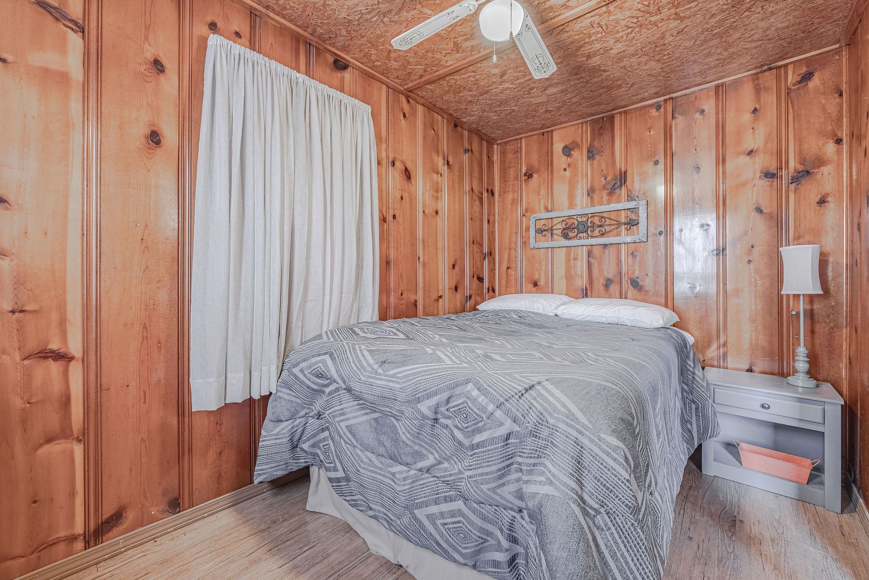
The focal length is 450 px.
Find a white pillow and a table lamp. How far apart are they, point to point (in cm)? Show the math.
White pillow: at (618, 312), depth ≈ 234.4 cm
Table lamp: at (801, 285), depth ≈ 200.2 cm
Difference in the image plane ≈ 69.0 cm
Depth difference = 234.4 - 200.2 = 34.2 cm
Distance = sqrt(difference in the image plane^2 + depth difference^2) = sqrt(69.0^2 + 34.2^2) = 77.0 cm
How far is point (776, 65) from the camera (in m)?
2.316
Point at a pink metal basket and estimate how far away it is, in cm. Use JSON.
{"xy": [776, 462], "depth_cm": 193.2}
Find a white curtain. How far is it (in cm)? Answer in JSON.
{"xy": [276, 223], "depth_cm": 188.7}
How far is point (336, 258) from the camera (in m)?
2.149
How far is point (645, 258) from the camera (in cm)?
273.3
